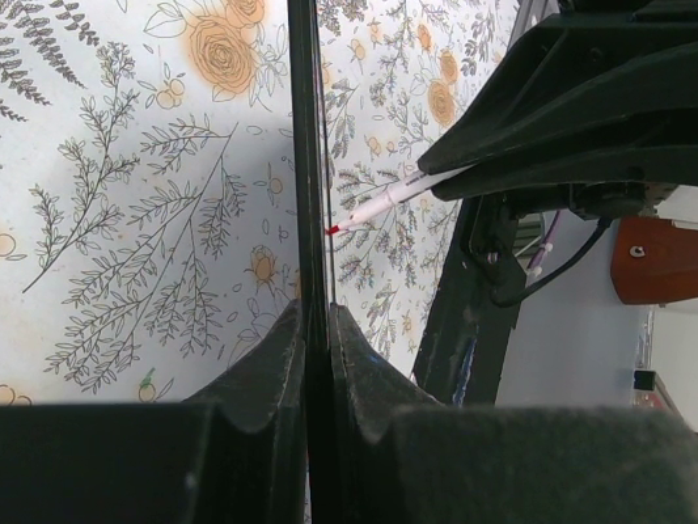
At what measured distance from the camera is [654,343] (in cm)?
85.0

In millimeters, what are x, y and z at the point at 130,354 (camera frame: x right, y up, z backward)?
(-98, -41, -225)

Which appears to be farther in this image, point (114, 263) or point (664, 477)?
point (114, 263)

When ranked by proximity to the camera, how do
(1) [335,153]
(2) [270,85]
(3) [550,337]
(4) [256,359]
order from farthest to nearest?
1. (3) [550,337]
2. (1) [335,153]
3. (2) [270,85]
4. (4) [256,359]

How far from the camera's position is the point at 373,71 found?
371 millimetres

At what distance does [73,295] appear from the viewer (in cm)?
20.9

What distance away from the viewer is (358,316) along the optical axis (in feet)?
1.11

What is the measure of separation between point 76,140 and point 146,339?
0.304 feet

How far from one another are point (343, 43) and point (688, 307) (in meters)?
0.73

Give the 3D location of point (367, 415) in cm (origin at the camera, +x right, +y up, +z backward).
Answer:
(0.2, -2.1, -7.1)

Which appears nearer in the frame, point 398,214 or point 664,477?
point 664,477

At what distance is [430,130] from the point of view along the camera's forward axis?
0.42 metres

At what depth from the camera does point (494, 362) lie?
465 millimetres

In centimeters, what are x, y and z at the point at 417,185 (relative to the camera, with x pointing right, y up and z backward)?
(3.1, 3.5, -23.6)

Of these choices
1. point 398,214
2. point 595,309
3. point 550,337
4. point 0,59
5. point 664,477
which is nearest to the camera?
point 664,477

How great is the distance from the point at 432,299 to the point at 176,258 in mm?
218

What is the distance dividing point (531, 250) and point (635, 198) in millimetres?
145

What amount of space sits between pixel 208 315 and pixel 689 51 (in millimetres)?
219

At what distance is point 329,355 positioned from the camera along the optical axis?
0.349 feet

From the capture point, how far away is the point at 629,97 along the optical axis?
176 mm

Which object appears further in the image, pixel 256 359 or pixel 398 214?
pixel 398 214

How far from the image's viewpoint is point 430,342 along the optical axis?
0.40m

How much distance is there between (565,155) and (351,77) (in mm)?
190
